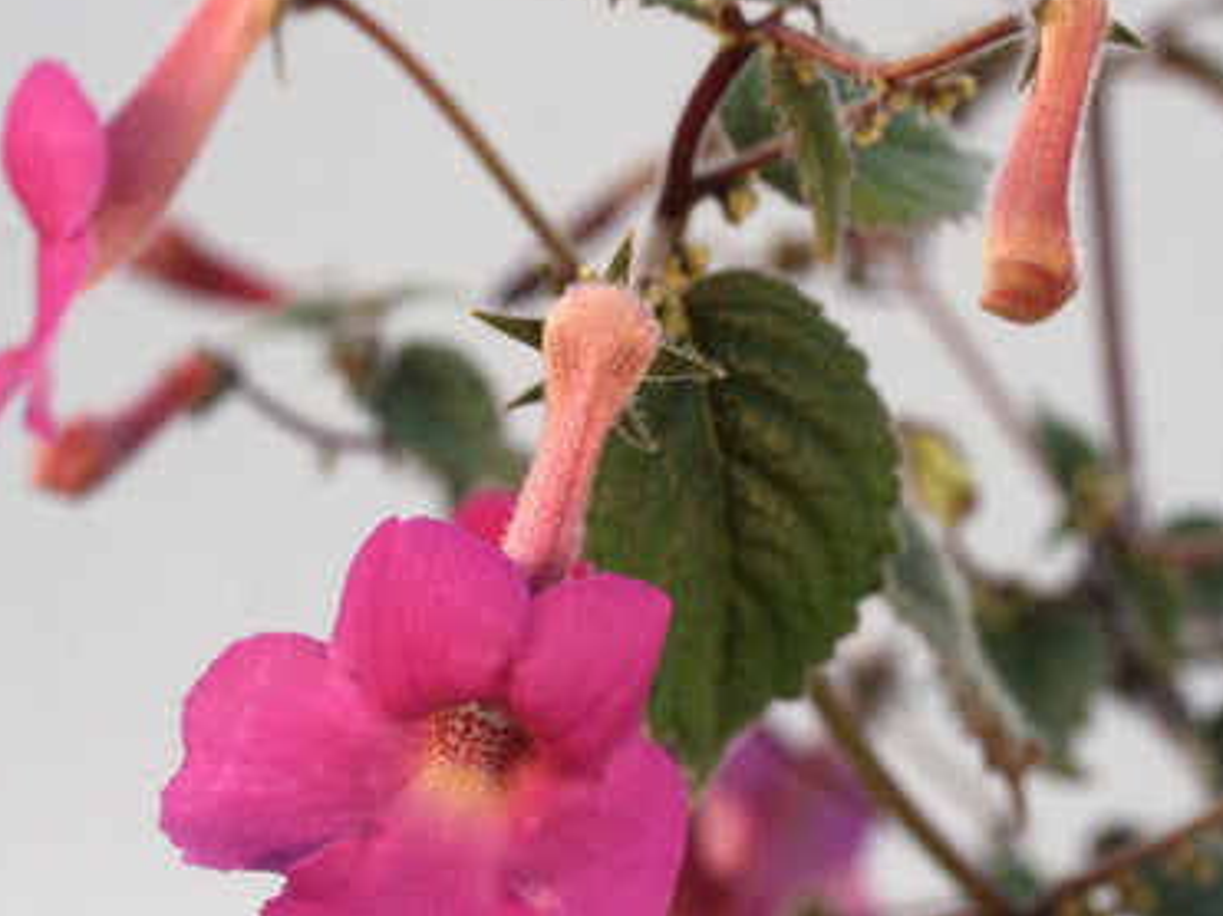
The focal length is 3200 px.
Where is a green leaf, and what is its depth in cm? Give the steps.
Pixel: (753, 509)
Edge pixels: (700, 772), (786, 285)
Apparent size = sqrt((786 - 700)**2 + (772 - 285)**2) = 495 px
Actual size ~ 2.7 cm
Depth = focal length * actual size / apparent size = 3200 * 2.7 / 495 = 17.5 cm
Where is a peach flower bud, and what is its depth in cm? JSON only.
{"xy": [1043, 163], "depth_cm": 14.9}
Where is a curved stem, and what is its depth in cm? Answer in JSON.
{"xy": [453, 120], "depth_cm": 19.5}
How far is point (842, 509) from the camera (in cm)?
17.3
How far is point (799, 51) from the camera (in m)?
0.17
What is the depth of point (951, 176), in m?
0.18
